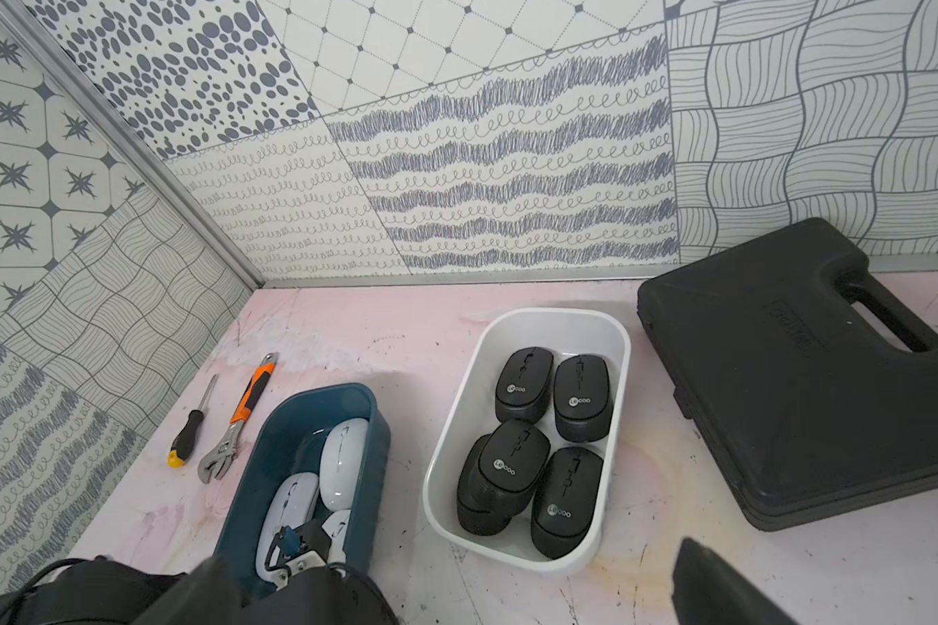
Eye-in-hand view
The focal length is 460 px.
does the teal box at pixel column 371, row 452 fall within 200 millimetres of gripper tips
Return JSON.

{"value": false}

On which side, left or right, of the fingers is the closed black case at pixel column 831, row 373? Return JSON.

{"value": "right"}

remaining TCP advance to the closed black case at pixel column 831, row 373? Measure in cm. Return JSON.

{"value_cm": 23.9}

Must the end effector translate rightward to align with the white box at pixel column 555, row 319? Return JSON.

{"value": true}

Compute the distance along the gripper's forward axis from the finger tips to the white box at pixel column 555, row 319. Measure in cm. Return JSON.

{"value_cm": 39.3}

